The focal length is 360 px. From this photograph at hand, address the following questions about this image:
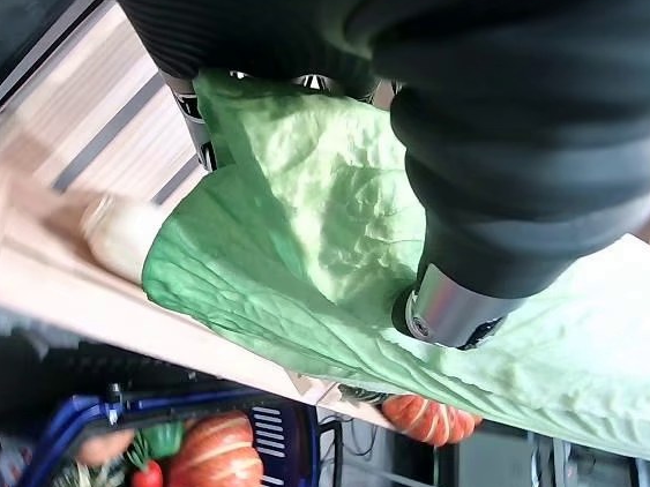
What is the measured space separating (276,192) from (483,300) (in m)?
0.061

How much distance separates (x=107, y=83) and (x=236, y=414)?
20.25 inches

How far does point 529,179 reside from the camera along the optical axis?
56mm

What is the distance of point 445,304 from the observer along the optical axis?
86 mm

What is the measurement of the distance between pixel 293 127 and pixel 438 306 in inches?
2.50

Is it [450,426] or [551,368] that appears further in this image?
[450,426]

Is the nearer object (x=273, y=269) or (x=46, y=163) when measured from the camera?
(x=273, y=269)

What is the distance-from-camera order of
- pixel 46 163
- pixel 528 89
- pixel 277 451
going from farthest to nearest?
pixel 277 451
pixel 46 163
pixel 528 89

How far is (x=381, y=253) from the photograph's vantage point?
10.7 centimetres

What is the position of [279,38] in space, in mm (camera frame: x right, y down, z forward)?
(-11, -48, 89)

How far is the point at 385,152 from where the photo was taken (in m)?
0.109

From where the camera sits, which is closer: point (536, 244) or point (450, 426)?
point (536, 244)

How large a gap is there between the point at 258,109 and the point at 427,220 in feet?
0.190

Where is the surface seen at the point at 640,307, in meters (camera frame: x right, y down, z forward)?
(0.105, 0.022, 0.121)

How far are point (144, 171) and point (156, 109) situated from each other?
66mm

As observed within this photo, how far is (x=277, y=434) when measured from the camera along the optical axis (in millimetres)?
667

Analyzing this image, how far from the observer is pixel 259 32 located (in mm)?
86

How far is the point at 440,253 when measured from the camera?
0.081 m

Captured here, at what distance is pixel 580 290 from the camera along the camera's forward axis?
0.119 m

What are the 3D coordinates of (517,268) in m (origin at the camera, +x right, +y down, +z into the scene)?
(0.038, 0.005, 0.071)

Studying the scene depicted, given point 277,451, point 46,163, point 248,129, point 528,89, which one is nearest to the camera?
point 528,89

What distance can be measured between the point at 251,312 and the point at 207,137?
0.210 ft

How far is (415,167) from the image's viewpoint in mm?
73
